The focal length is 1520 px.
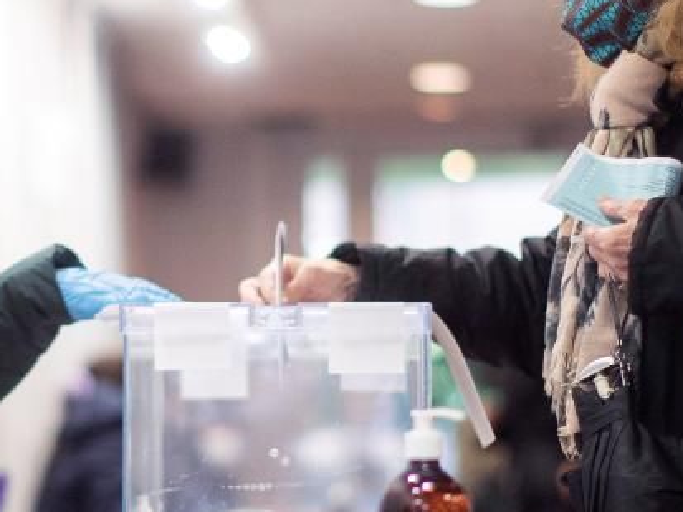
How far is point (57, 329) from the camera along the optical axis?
7.40 ft

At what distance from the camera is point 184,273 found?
8.68 meters

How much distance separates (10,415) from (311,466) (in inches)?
123

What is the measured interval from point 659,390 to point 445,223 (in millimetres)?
7408

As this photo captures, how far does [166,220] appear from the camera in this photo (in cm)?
870

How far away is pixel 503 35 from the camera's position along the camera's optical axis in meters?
6.61

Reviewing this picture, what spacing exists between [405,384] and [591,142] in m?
0.45

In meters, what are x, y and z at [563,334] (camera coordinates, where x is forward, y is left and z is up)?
(1.72, -0.25, -0.09)

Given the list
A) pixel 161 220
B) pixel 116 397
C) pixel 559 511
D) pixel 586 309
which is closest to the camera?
pixel 586 309

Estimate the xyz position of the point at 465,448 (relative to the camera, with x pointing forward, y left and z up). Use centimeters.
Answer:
(665, -54, -84)

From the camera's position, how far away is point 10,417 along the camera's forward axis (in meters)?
5.12

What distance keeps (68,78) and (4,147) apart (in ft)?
3.39

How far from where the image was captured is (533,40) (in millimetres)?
6671

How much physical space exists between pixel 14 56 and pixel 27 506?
1.64 metres

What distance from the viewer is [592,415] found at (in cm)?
160

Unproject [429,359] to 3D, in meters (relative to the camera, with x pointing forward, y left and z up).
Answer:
(1.94, -0.11, -0.13)

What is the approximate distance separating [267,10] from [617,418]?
479 cm

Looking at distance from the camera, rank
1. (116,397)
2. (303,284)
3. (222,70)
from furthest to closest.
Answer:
(222,70)
(116,397)
(303,284)

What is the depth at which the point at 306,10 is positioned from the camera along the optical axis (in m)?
6.18

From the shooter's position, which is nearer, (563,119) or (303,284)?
(303,284)

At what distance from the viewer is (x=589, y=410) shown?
161 centimetres

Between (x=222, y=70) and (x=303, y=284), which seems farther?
(x=222, y=70)

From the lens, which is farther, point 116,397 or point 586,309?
point 116,397
